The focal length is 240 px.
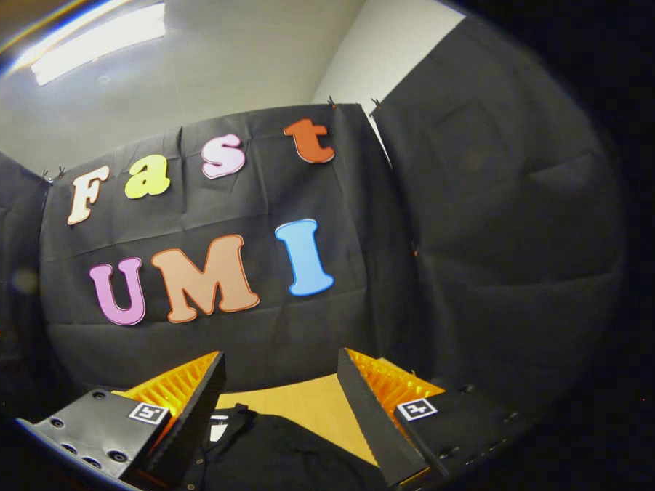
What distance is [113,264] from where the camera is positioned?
66.0 centimetres

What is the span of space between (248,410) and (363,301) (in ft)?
1.97

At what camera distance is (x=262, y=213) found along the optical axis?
884 millimetres

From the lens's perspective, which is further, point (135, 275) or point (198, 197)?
point (198, 197)

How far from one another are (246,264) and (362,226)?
48.5 cm

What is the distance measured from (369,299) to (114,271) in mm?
1033

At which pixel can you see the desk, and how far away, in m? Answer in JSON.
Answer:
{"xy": [316, 407], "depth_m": 0.526}

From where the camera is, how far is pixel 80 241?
62.0 cm

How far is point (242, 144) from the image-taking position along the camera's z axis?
93.0 centimetres

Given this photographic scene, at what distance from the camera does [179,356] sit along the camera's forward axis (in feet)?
2.16

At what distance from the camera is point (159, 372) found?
611mm

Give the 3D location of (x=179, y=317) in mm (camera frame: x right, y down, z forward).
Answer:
(-521, 290, 700)

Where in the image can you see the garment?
(272, 455)

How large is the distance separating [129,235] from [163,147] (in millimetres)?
498

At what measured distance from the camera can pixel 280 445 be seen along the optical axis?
342 mm

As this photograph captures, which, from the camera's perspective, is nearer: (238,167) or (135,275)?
(135,275)

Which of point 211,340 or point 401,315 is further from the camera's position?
point 401,315

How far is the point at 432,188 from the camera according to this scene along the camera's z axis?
0.98 m

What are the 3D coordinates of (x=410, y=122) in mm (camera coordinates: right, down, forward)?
(452, -699, 1015)
